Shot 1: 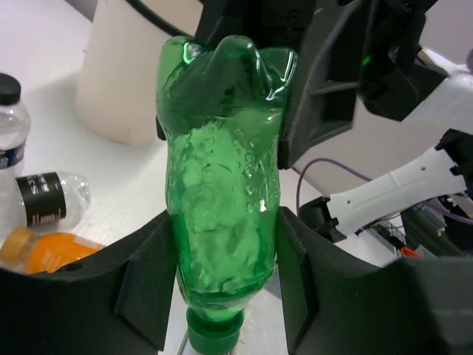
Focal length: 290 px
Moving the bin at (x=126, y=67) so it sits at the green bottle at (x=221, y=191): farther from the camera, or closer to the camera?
closer
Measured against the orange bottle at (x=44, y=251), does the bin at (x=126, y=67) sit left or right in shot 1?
right
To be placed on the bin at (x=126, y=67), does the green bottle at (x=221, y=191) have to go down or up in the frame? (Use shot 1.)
up
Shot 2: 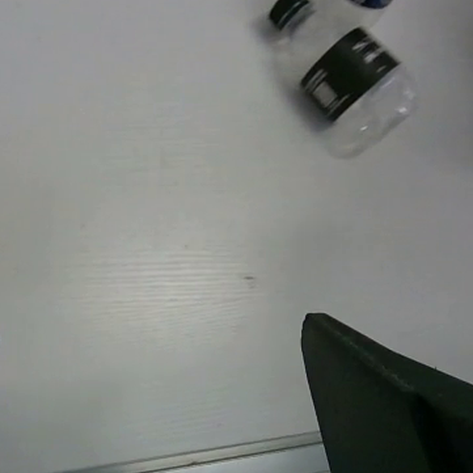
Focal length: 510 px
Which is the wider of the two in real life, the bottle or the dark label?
the bottle
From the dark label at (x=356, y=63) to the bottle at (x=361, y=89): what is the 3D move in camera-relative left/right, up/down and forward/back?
right by 4 millimetres / down by 18 millimetres / forward by 3 millimetres
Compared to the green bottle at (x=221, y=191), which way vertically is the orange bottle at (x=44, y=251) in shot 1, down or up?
down
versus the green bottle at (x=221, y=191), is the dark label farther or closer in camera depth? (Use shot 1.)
farther
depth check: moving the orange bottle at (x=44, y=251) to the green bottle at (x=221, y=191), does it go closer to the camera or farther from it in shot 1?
closer
